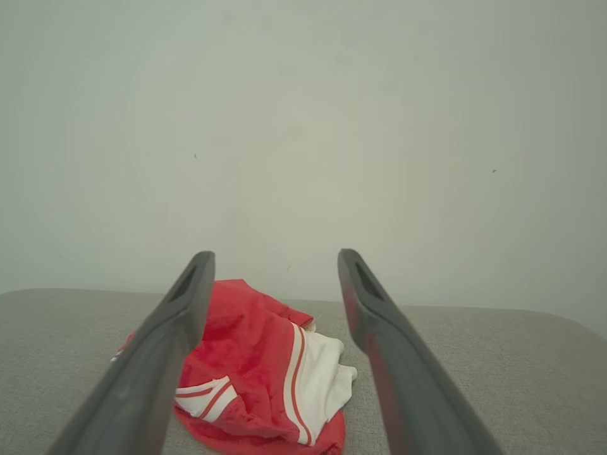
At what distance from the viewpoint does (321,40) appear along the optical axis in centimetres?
56.6

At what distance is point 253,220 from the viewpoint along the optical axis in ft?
2.144

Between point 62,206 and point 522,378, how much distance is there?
92.5 centimetres

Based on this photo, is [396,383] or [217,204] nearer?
[396,383]

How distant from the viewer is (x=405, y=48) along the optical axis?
0.550 meters

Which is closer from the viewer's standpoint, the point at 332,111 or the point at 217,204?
the point at 332,111

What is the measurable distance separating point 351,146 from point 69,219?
2.234 feet

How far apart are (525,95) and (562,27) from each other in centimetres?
10.9

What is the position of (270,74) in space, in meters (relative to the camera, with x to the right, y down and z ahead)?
(-0.062, -0.281, 0.590)

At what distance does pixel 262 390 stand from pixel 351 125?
1.584 ft

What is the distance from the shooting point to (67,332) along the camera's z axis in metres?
0.407

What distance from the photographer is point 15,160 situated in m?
0.704

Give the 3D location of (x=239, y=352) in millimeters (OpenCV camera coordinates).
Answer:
(-59, 116, 276)

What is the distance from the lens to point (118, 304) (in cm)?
50.2

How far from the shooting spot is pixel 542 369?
33.7 centimetres

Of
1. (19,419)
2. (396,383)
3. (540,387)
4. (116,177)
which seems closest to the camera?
(396,383)

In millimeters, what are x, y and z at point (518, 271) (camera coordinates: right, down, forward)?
(410, 84, 597)

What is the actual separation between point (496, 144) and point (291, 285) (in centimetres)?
46.5

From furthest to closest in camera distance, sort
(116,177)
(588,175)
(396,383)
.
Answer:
(116,177) → (588,175) → (396,383)

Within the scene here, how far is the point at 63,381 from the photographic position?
1.023 ft

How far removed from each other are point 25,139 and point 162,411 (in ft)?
2.983

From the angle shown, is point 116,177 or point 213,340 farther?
point 116,177

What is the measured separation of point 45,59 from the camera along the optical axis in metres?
0.642
